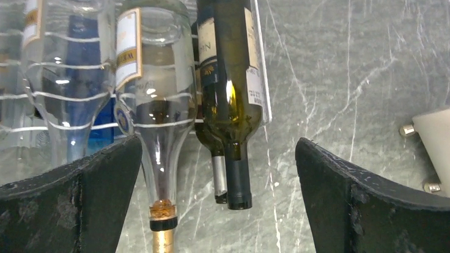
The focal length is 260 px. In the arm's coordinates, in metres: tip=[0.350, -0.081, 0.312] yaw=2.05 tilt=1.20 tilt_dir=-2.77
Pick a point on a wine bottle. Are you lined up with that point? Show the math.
Wine bottle: pixel (156, 97)
Going straight down, the gripper lands at: (174, 171)
Offset right in the picture: about -0.037 m
Offset up in the picture: about 0.065 m
Picture right, in the arm's axes = (cos(yaw), sin(yaw)) = (cos(2.05), sin(2.05)) = (-0.461, 0.887)
Picture up, in the arm's axes = (-sin(yaw), cos(yaw)) = (-0.887, -0.461)
Move = offset right * picture right + offset up * picture up = -0.037 * (-0.461, 0.887) + 0.065 * (-0.887, -0.461) = (-0.041, -0.063) m
New position = tip + move = (0.350, -0.081) + (-0.041, -0.063) = (0.309, -0.144) m
Length of the move = sqrt((-0.041)^2 + (-0.063)^2) = 0.075 m
Lined up (within 0.02 m)? 0.075 >= 0.02, so no
